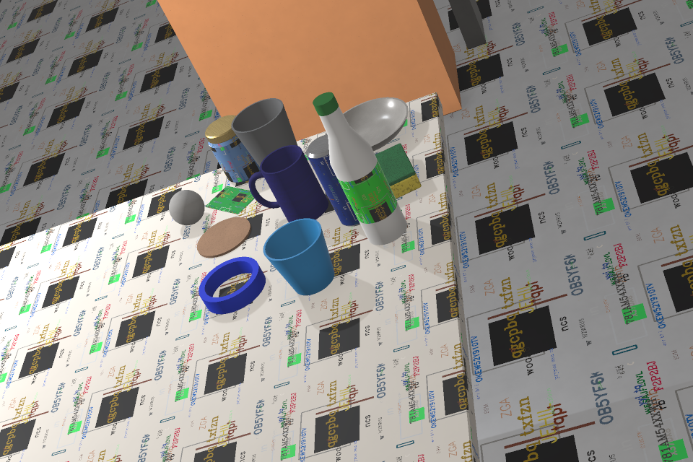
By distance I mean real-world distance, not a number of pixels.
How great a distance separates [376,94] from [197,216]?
125.3 cm

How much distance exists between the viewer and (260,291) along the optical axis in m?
1.732

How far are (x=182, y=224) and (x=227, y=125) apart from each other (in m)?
0.175

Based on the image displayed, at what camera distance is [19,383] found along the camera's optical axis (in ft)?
5.897

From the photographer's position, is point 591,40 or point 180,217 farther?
point 591,40

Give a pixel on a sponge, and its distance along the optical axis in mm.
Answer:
[398,170], 1779 mm

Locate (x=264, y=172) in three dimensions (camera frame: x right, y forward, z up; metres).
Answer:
(-0.120, 1.788, 0.086)

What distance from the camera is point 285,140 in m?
1.912

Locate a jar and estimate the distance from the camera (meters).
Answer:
[230,151], 1.957 meters

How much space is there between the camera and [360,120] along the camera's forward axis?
1979 millimetres

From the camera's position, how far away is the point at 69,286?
1961 millimetres

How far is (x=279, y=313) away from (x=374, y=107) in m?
0.456

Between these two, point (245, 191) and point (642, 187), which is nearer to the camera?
point (245, 191)

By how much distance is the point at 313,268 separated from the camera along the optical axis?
164.8 cm

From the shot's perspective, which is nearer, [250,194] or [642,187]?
[250,194]

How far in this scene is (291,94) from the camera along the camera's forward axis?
310.4 cm

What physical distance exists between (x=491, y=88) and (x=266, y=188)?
1335 mm

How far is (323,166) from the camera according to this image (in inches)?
67.06

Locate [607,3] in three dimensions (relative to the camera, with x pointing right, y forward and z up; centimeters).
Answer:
(69.6, 325.7, 60.8)
